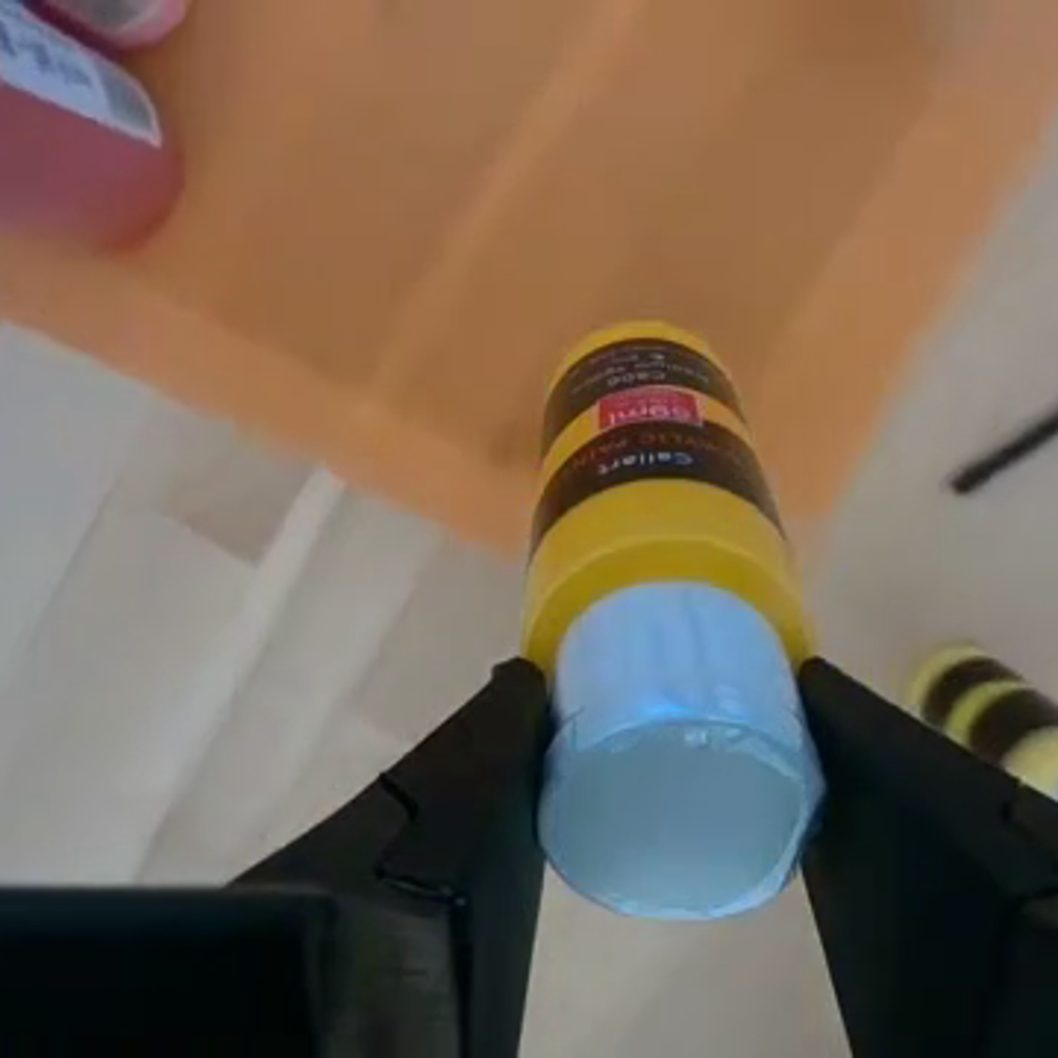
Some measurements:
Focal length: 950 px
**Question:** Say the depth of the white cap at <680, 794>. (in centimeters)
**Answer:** 8.8 centimeters.

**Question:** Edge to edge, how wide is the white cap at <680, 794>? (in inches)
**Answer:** 0.9 inches.

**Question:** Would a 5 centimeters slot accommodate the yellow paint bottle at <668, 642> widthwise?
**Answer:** Yep.

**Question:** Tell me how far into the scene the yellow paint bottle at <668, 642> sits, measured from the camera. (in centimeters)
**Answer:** 9.4 centimeters.

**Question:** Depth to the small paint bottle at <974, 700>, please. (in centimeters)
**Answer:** 27.7 centimeters.

